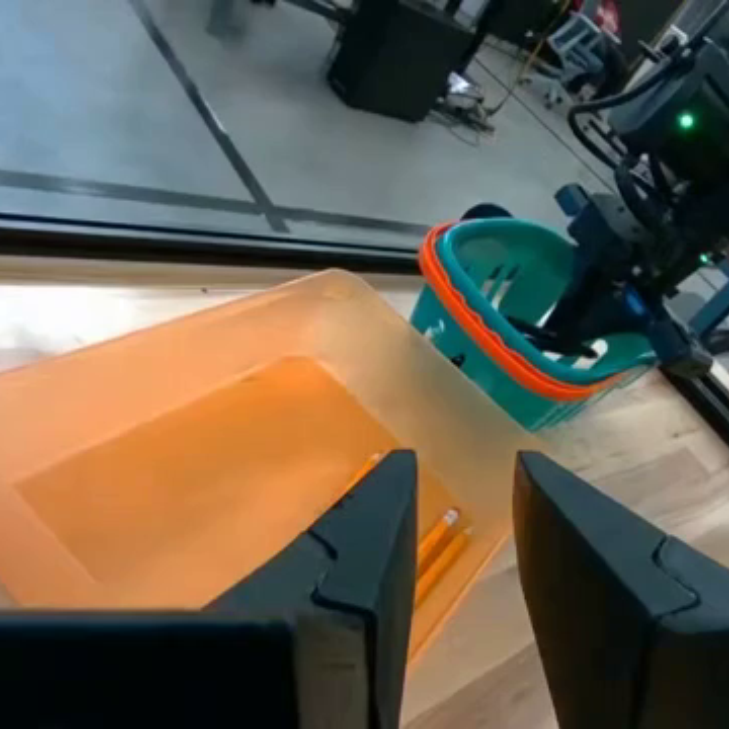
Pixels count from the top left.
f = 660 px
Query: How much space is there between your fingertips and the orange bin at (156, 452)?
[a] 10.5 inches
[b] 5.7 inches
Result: a
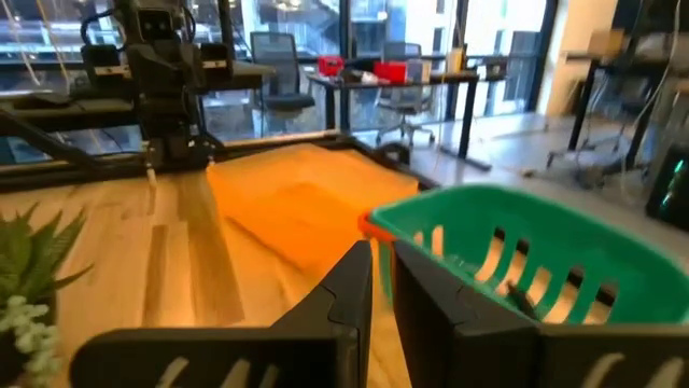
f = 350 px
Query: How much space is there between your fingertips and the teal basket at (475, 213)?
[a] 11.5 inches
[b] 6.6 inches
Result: a
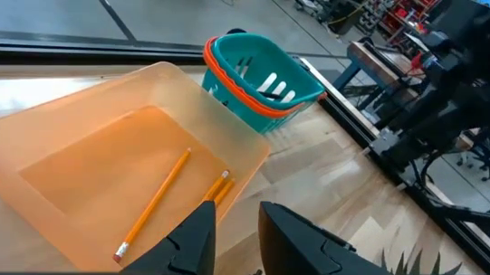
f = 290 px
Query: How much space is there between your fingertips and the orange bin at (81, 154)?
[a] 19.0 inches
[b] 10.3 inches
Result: b
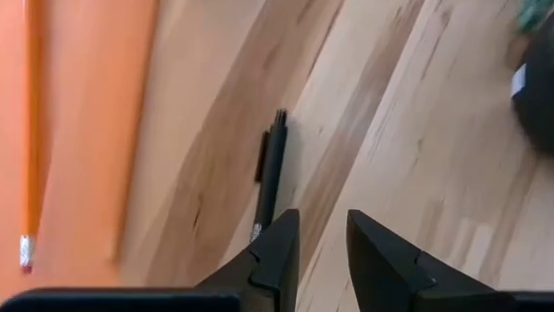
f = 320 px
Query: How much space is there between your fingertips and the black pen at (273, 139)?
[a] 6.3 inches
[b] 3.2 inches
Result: b
